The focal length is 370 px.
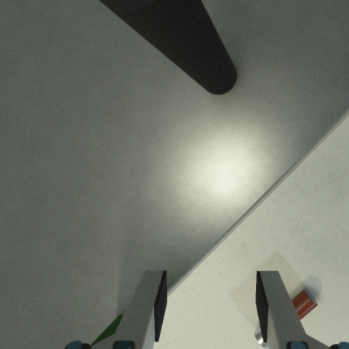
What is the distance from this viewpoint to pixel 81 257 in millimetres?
1028

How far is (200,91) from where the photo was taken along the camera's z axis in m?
0.91

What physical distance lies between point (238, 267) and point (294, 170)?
8.5 cm

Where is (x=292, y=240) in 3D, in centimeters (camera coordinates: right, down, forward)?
(8.7, 4.9, 26.7)

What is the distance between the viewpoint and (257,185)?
2.919 ft

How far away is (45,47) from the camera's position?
3.327 feet

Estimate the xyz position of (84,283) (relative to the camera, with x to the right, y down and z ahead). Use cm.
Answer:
(-23.7, 29.2, 103.1)

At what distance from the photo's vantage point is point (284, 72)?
85.5 centimetres

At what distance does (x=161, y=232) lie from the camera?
3.161ft

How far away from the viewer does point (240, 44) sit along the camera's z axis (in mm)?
878

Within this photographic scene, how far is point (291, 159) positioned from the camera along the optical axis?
0.86 metres

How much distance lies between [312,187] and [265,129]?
0.64m

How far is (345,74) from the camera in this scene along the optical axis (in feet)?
2.69

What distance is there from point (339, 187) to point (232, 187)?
65.2 centimetres

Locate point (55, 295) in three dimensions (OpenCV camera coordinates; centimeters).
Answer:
(-31.7, 32.7, 105.6)
